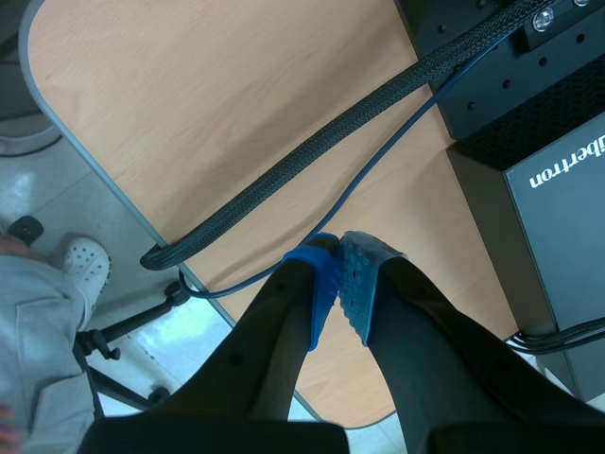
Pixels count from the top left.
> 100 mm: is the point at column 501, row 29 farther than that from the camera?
yep
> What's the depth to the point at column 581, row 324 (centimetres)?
I'd say 26.4 cm.
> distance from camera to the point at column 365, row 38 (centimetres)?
25.5 cm, roughly.
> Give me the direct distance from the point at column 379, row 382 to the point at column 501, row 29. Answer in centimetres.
I'd say 31.8 cm.
